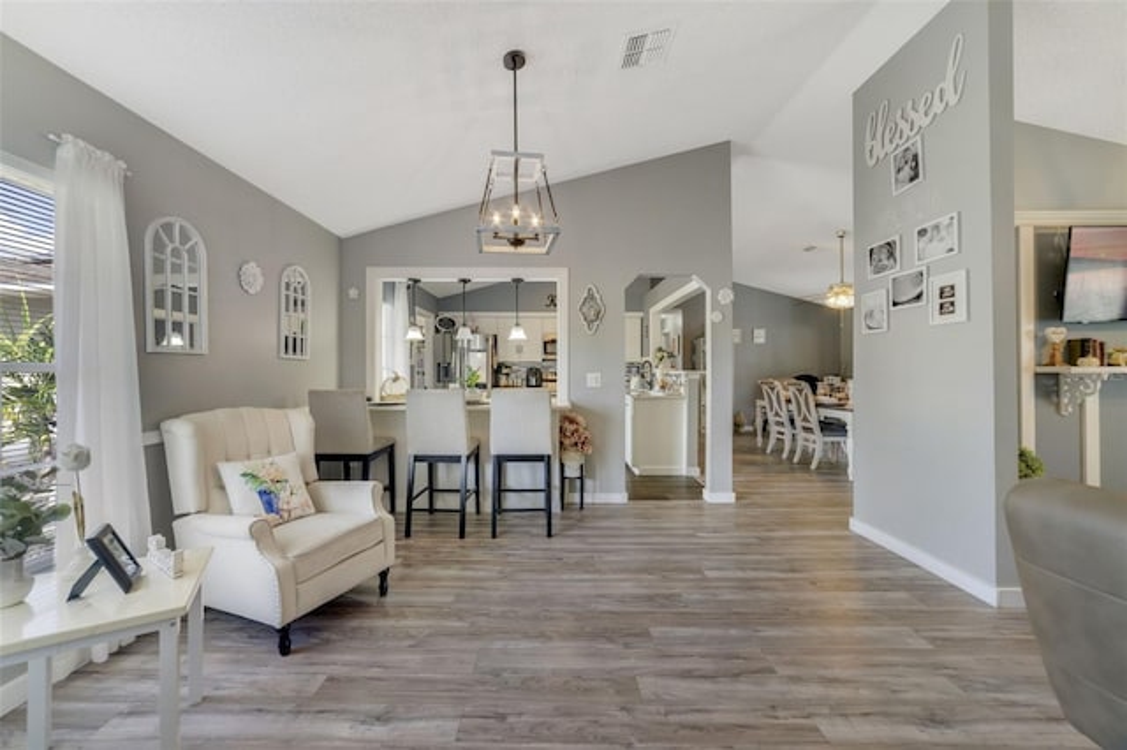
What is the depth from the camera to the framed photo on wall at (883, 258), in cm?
330.6
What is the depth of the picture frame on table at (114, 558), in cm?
154.5
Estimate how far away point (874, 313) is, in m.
3.428
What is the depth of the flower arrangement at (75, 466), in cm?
157.4
